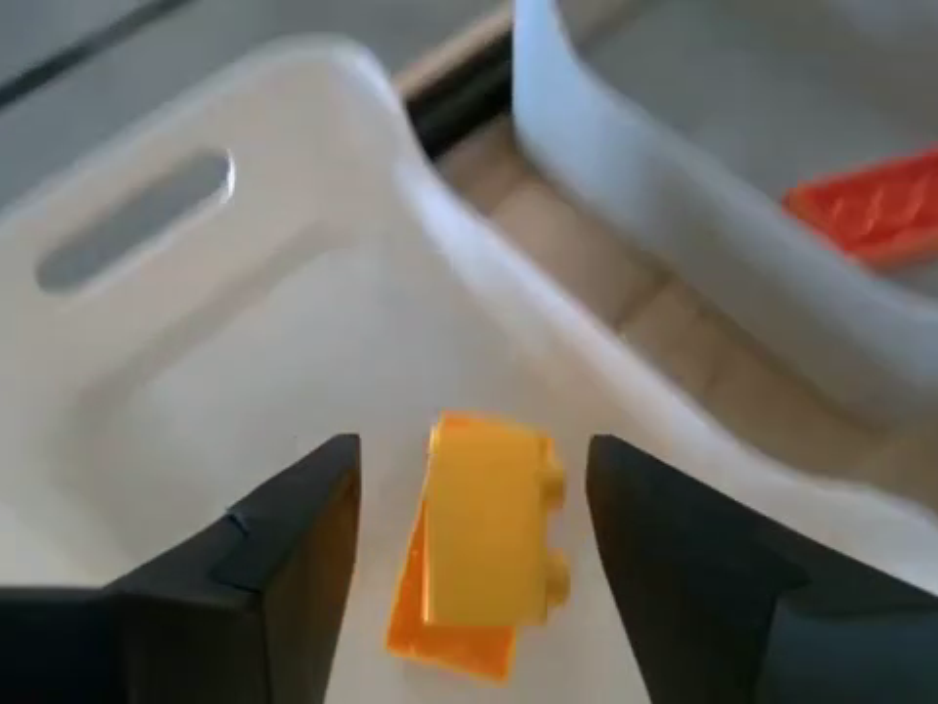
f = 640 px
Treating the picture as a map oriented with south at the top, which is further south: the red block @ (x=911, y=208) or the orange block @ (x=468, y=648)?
the red block

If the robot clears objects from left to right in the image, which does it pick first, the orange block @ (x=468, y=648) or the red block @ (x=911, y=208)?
the orange block

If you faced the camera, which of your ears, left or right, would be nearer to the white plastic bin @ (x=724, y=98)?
left

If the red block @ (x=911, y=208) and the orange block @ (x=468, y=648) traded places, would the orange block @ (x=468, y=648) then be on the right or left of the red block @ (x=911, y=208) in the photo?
right

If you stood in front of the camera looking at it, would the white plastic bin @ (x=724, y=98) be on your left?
yes

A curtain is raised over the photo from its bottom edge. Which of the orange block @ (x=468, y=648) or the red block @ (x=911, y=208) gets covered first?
the orange block

